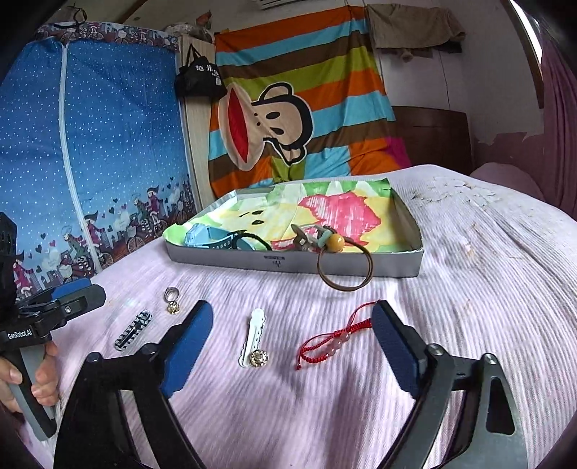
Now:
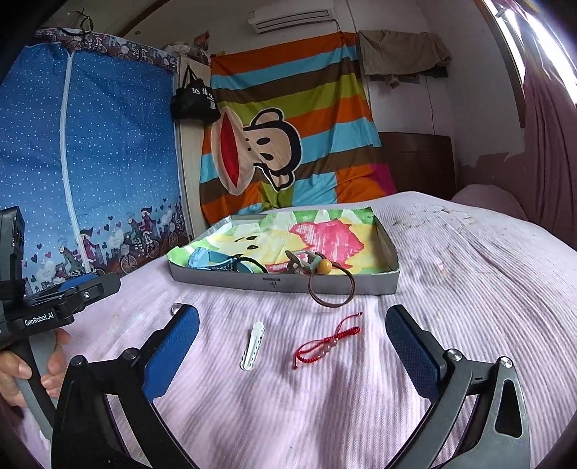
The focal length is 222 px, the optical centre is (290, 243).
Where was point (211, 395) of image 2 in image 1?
[199, 397]
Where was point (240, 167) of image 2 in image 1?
[250, 143]
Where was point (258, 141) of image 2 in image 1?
[267, 116]
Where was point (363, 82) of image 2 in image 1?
[375, 55]
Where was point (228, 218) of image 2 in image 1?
[233, 193]
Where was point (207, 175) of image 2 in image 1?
[216, 152]
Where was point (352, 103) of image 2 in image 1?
[363, 76]
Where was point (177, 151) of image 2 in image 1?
[184, 129]
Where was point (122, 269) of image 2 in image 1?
[129, 251]
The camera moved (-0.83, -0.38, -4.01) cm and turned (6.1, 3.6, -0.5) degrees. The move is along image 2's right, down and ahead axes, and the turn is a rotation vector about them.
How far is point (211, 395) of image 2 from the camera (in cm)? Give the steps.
Same point in image 1: (199, 397)
Lens distortion: too large to triangulate
Depth by eye ≈ 14.9 cm
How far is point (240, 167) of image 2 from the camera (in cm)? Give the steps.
Same point in image 1: (250, 143)
Lens distortion: too large to triangulate
Depth by eye ≈ 139.6 cm
